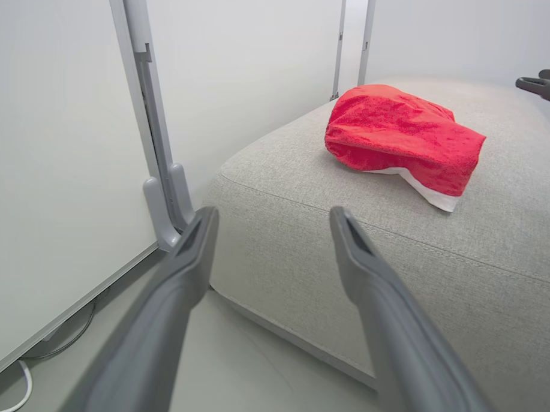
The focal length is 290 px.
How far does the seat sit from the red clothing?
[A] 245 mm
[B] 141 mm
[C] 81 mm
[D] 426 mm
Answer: B
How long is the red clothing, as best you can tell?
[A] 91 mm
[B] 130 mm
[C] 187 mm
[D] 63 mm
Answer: C
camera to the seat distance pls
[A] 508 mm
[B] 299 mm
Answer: B
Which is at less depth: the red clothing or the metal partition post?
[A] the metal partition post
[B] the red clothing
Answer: B
